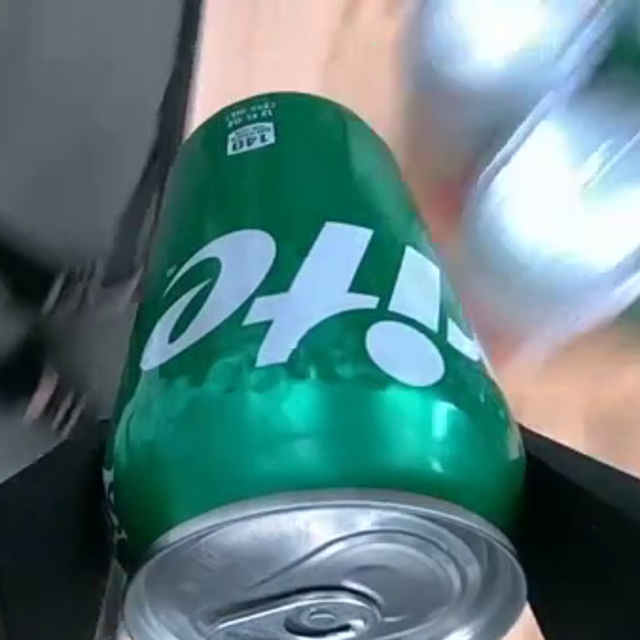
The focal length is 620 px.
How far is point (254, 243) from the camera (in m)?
0.104
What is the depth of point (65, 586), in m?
0.077
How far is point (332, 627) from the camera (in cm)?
9.0
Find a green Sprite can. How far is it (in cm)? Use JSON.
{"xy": [315, 472], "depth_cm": 7.4}
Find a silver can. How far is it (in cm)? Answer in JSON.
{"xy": [394, 574], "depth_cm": 8.2}
